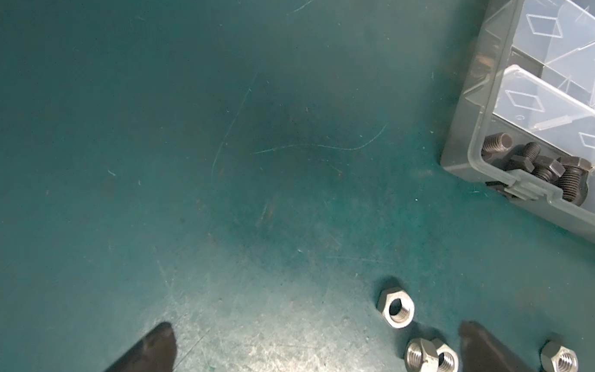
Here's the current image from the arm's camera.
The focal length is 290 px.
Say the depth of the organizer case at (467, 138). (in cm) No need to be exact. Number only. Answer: 20
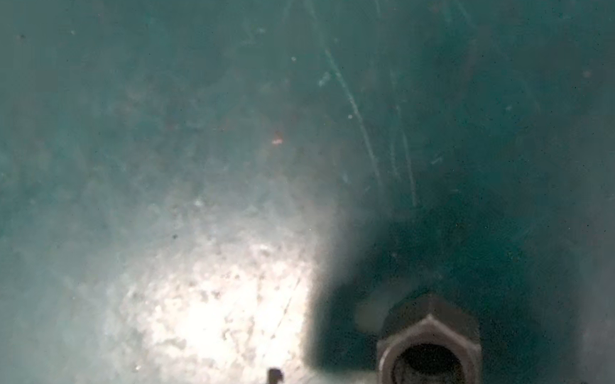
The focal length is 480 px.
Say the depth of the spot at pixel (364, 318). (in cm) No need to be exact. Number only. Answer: 11
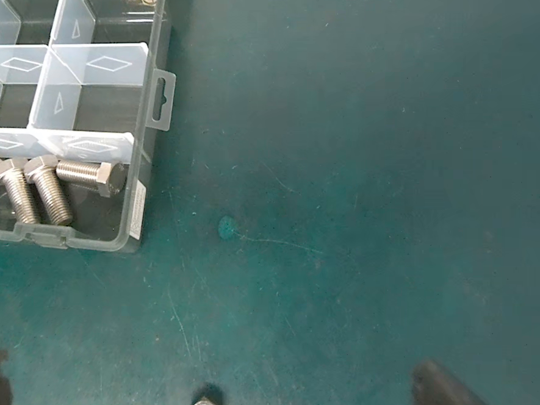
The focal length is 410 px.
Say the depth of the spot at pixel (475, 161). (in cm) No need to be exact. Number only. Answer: 32
